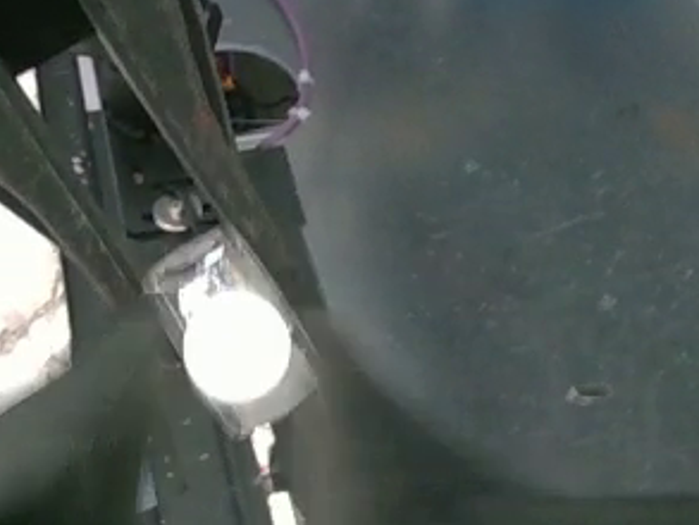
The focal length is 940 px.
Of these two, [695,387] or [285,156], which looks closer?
[695,387]

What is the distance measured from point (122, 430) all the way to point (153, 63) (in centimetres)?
7.9

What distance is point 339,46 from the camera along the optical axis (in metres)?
0.69

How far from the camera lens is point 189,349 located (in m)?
0.13

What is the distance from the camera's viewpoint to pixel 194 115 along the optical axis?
0.536ft

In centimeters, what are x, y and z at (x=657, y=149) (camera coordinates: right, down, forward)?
(21.5, -8.0, 67.5)

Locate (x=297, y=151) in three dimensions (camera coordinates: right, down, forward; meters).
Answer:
(-0.036, -0.075, 0.631)

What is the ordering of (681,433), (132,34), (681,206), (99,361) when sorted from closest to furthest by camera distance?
(99,361) → (132,34) → (681,433) → (681,206)

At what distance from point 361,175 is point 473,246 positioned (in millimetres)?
88

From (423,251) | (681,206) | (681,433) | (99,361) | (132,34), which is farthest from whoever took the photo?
(681,206)

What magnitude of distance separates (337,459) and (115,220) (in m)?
0.52

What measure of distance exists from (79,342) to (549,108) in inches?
14.57

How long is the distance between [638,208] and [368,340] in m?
0.21

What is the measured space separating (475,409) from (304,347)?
43.5 centimetres

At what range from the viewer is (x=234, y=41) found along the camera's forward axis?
68.0cm

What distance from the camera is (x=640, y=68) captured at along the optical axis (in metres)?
0.72

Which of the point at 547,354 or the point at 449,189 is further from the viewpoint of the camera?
the point at 449,189

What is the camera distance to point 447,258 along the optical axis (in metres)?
0.60

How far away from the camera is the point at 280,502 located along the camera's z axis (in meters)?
0.50

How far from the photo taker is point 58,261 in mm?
563

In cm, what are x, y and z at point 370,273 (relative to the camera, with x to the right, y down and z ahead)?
(1.2, 0.6, 58.7)

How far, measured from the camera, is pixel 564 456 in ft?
1.77

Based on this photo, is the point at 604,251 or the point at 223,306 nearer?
the point at 223,306
